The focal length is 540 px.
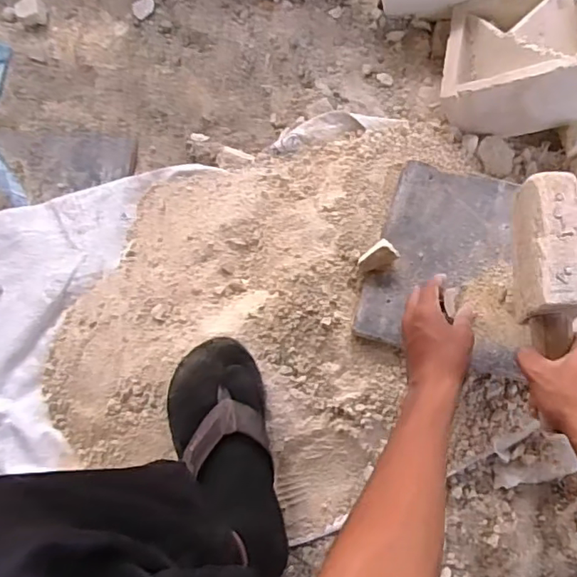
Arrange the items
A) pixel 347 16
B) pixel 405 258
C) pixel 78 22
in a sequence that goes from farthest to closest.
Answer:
1. pixel 78 22
2. pixel 347 16
3. pixel 405 258

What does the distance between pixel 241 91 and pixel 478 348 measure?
21.32 inches

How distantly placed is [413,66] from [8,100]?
633 mm

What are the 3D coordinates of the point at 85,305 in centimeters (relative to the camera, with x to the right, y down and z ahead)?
(-25.3, 2.3, 77.1)

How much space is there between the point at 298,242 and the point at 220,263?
106 millimetres

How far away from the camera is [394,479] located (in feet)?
1.285

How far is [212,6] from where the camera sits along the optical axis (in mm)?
922

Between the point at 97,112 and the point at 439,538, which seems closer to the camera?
the point at 439,538

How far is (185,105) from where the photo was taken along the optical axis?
0.873 metres

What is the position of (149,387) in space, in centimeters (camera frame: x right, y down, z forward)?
(-15.7, 11.9, 69.5)

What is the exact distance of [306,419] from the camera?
0.648 m

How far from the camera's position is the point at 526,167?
714 millimetres

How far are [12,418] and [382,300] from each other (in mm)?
475

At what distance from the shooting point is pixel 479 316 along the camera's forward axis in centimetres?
61.5

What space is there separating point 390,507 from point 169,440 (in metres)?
0.370

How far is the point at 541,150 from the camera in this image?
72.4cm

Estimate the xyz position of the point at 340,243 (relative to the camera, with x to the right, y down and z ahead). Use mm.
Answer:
(71, -56, 678)

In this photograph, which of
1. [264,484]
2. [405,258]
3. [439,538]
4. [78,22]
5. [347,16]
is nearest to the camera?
[439,538]

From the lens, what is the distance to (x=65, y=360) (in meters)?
0.750

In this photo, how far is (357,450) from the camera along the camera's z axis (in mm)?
641

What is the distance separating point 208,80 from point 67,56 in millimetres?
239

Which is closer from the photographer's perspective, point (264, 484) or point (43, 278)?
point (264, 484)

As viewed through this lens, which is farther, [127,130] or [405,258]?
[127,130]
